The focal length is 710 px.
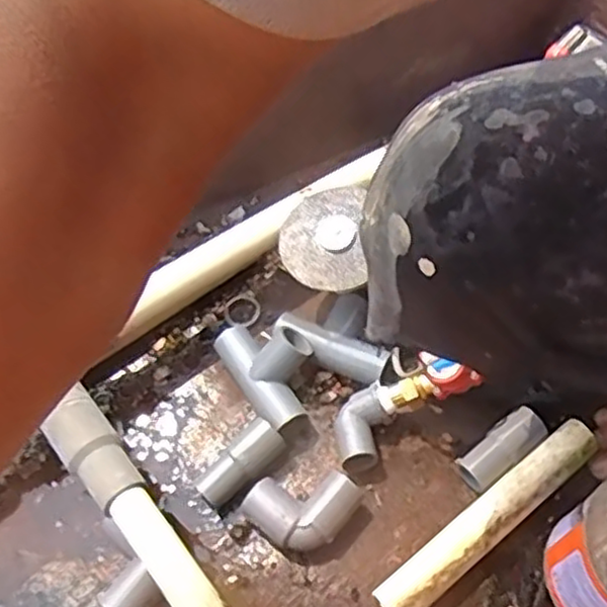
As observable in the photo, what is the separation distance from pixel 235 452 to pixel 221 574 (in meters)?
0.088

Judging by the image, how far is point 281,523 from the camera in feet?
1.722

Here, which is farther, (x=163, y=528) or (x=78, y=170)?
(x=163, y=528)

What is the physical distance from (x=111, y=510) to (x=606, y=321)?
351 mm

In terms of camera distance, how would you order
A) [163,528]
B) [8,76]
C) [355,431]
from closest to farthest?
[8,76] < [163,528] < [355,431]

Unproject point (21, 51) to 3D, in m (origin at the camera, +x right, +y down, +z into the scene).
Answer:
(-0.067, -0.061, 0.176)

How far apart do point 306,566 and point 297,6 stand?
1.453 feet

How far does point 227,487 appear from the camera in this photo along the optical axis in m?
0.557

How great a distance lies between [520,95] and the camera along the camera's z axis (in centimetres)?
29.3

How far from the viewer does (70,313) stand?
0.672ft

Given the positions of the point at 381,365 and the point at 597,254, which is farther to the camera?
the point at 381,365

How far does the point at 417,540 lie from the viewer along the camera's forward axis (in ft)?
1.777

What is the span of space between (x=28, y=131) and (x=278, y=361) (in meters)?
0.423

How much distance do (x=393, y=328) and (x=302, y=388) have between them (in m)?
0.279

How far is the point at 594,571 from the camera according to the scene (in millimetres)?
431

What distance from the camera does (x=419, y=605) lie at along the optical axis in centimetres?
49.2

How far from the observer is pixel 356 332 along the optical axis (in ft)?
1.997

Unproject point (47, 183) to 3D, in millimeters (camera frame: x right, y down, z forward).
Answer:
(-64, -30, 186)

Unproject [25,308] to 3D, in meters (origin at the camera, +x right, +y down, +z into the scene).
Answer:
(-0.071, 0.001, 0.191)

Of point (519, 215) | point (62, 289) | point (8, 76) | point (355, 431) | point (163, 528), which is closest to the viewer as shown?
point (8, 76)

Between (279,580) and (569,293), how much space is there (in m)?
0.347

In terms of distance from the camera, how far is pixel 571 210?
0.901ft

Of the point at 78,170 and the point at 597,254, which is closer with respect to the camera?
the point at 78,170
